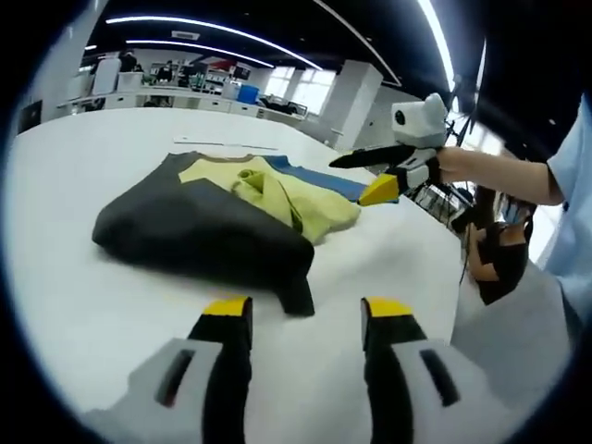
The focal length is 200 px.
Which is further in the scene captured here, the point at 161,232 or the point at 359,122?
the point at 359,122

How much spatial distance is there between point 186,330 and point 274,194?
0.158 metres

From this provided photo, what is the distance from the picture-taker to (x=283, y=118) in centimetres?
264.5

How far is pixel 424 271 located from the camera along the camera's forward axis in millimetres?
270

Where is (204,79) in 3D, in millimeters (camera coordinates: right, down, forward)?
(-2888, -3974, 4016)

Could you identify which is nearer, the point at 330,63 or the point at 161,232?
the point at 161,232

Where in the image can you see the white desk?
(111, 305)

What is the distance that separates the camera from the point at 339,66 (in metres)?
4.188

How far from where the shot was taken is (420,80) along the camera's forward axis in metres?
2.948

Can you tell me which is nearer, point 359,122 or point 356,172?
point 356,172

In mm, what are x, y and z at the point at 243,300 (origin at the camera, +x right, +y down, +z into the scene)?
(-34, 47, 99)

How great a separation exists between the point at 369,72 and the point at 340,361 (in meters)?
4.781

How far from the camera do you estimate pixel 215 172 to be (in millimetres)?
271

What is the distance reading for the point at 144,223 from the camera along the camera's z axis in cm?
11.7

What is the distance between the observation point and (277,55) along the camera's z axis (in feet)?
15.395

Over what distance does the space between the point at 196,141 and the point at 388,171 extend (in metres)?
0.408

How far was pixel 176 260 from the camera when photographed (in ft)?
0.422

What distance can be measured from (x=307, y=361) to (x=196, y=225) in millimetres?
126
